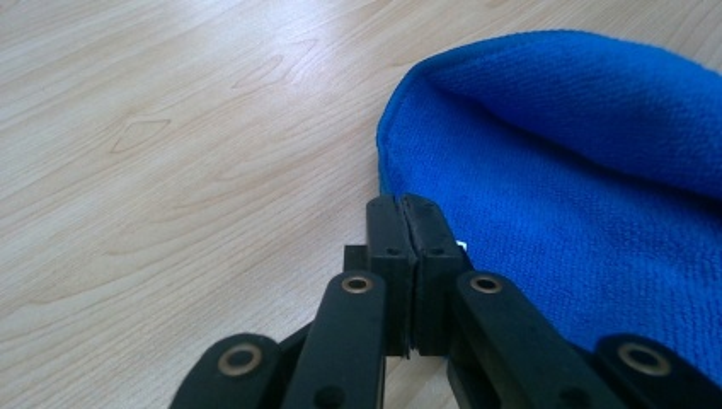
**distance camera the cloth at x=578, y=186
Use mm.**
157 mm

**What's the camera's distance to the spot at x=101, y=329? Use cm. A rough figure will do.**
14 cm

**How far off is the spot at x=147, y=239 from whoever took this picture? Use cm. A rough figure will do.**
16 cm

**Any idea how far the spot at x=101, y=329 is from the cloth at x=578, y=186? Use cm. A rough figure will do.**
20 cm

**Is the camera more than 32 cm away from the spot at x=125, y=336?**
No

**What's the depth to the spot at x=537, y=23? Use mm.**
238 mm

